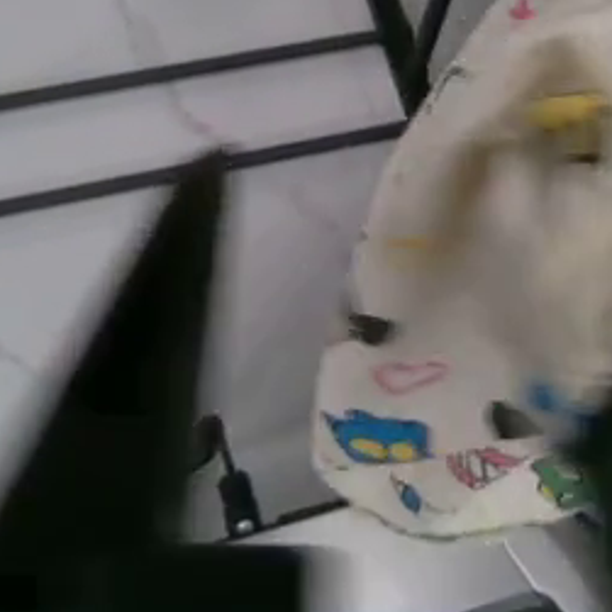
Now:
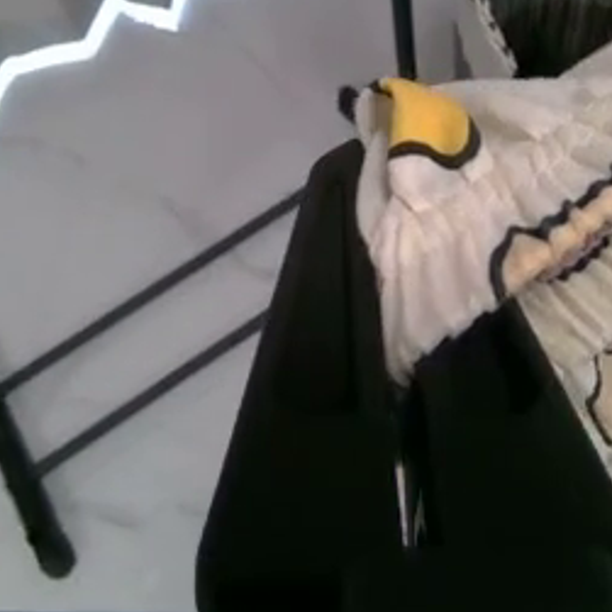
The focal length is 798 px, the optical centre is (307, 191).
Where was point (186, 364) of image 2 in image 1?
[64, 191]
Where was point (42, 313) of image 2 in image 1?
out of view
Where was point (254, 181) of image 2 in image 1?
[230, 20]
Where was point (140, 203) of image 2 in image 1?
out of view
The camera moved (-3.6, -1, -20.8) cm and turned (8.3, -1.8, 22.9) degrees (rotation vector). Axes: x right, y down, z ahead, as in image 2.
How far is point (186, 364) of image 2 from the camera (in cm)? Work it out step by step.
Same point in image 1: (64, 191)
Lens distortion: small
Corrected for the turn = (64, 191) rotated by (-8.3, 1.8, -22.9) degrees = (128, 395)
Parallax in x = 128 - 186 = -58 px
Pixels from centre = 128 - 307 = -179 px
Depth = (focal length * move right - pixels from centre * move ahead) / parallax = (798 * (-3.6) - (-179) * (-20.8)) / (-58) = (-2872.8 - 3723.2) / (-58) = -6596 / (-58) = 113.7 cm
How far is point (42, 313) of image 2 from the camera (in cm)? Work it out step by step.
Same point in image 1: out of view, so can't triangulate
Depth ≈ 120.2 cm
